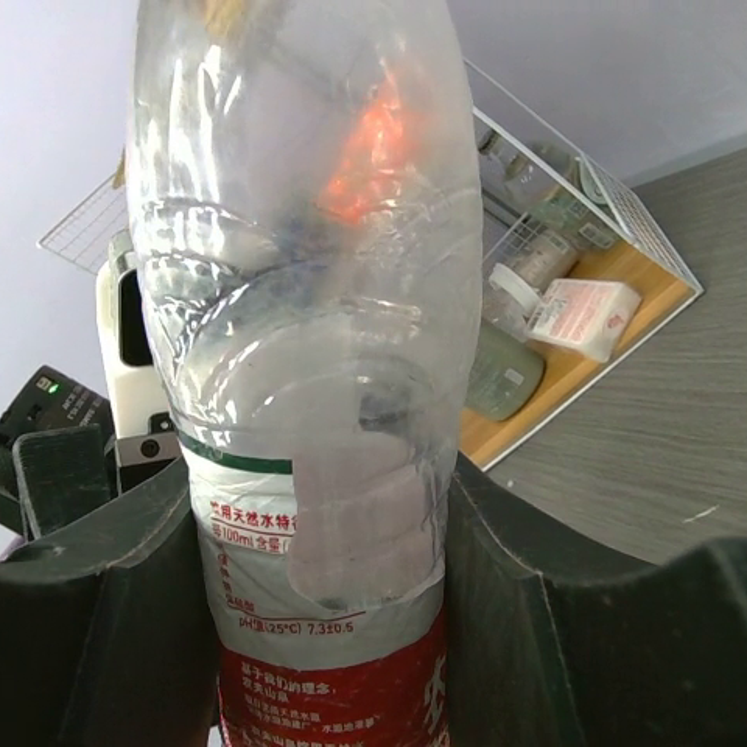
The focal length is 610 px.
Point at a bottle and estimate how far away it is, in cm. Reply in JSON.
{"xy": [304, 198], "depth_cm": 8.6}
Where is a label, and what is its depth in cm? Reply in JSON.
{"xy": [374, 693], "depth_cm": 9.7}
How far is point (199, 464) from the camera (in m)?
0.10
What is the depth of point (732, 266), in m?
0.48
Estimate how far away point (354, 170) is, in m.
0.09
